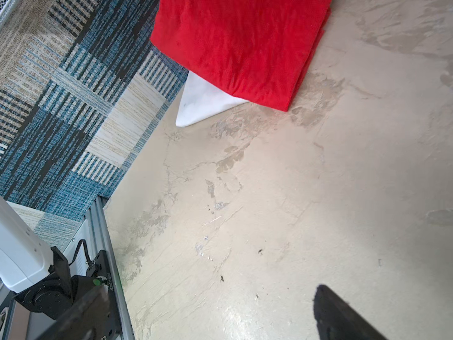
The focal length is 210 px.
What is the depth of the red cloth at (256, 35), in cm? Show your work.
Actual size ~ 23.8 cm
Opposite edges: (159, 9), (314, 51)
Size in pixels = sqrt((314 - 159)**2 + (51 - 9)**2) = 161 px
Distance = focal length * actual size / size in pixels = 210 * 23.8 / 161 = 31.0 cm
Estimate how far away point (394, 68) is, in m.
0.248
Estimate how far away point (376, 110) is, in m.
0.243
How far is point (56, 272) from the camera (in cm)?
32.9
